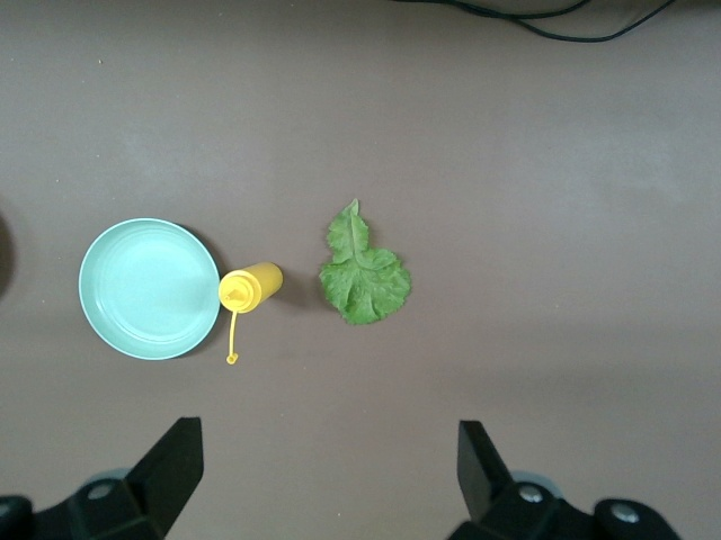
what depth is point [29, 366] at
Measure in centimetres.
64 cm
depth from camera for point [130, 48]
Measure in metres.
0.58 m
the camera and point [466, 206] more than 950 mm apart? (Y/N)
N
